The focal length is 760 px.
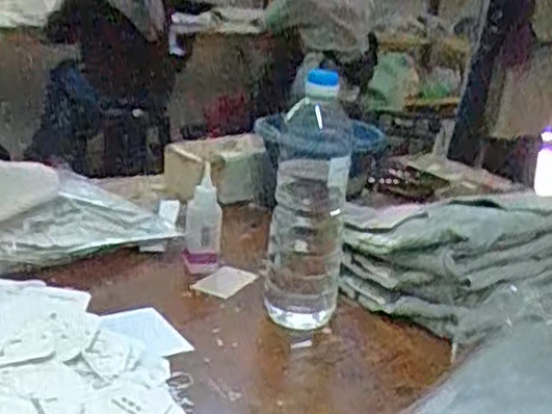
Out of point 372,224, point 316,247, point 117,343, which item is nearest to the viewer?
point 117,343

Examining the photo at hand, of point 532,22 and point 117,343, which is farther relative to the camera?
point 532,22

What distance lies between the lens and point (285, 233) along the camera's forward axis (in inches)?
30.68

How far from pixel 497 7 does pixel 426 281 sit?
5.015ft

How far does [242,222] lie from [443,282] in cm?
44.9

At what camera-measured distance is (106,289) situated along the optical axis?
2.847 feet

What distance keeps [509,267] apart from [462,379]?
0.148 m

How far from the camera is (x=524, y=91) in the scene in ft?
7.744

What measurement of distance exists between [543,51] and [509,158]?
0.480 metres

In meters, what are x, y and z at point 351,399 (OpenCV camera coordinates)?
(0.069, 0.175, 0.686)

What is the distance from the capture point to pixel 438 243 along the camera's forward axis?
796mm

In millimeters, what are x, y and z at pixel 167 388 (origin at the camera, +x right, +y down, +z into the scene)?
(-95, 160, 673)

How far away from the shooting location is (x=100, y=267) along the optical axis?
0.891 meters

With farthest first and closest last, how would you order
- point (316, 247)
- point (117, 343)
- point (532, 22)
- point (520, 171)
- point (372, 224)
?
point (520, 171) → point (532, 22) → point (372, 224) → point (316, 247) → point (117, 343)

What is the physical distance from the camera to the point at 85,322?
694 mm

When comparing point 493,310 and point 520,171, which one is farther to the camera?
point 520,171

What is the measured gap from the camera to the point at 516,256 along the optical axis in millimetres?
808

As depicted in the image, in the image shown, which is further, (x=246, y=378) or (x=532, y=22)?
(x=532, y=22)

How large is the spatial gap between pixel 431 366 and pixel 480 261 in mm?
130

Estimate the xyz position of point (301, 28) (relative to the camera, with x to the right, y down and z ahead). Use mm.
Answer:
(95, -647, 2756)

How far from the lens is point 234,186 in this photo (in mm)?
1114

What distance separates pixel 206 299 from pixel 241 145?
313 mm

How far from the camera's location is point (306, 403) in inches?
27.06
